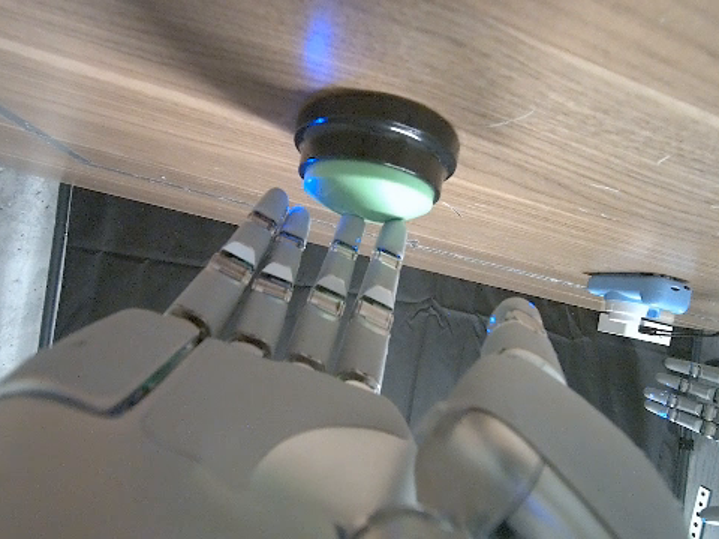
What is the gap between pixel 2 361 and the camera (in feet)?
1.961

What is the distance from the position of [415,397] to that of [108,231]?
2.460 ft

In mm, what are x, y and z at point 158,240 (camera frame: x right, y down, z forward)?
(-430, -57, 672)

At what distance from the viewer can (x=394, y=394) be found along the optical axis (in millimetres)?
763

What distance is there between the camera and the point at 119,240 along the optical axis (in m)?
0.654

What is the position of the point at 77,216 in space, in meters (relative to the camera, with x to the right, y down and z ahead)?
(-0.583, -0.101, 0.637)

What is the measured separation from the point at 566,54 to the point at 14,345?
94.9 cm

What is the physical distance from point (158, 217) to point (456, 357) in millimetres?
731

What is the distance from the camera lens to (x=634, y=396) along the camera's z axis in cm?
93.9

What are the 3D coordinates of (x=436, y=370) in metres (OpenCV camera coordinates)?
(0.177, 0.220, 0.794)

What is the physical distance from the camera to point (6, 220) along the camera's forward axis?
0.559 m

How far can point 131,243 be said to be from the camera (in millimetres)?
659

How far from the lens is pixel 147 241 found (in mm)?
667

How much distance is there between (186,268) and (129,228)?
13.9 cm

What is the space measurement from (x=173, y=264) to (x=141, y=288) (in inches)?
3.09

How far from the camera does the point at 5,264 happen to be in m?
0.570

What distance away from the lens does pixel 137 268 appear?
2.163ft
